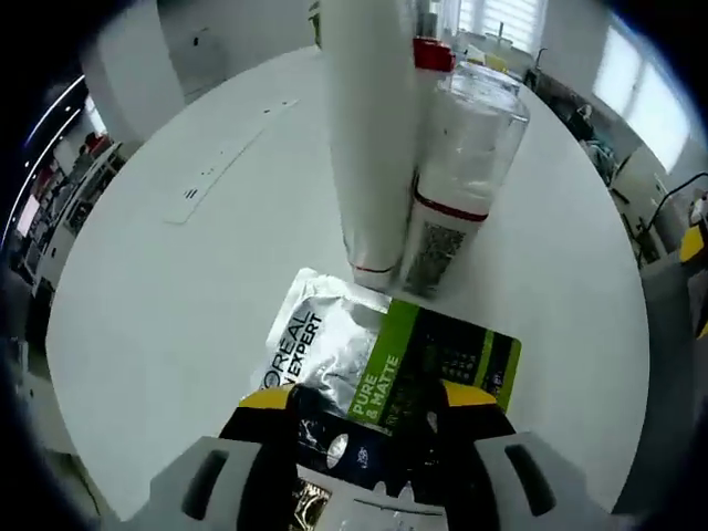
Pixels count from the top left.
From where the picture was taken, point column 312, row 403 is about 4.5 inches away.
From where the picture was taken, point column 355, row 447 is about 4.1 inches away.
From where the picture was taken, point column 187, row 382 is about 4.7 inches away.
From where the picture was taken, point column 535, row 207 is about 7.2 inches away.
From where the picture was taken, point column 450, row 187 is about 2.6 inches away.
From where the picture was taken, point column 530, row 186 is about 7.7 inches away.
